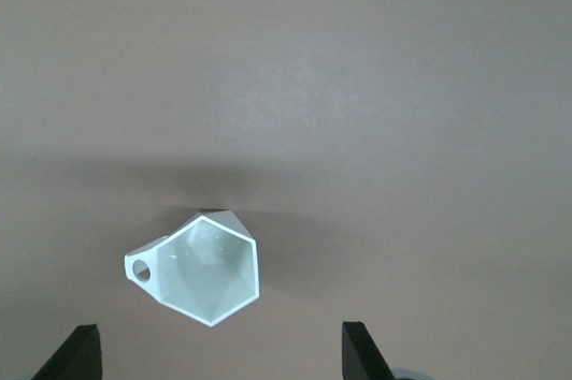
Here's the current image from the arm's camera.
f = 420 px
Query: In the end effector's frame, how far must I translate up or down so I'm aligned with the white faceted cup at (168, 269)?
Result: Down 39 mm
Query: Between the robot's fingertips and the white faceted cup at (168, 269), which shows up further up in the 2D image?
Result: The white faceted cup at (168, 269)
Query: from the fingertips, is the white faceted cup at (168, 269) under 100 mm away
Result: Nope
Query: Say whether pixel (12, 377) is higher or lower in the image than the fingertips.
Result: Lower
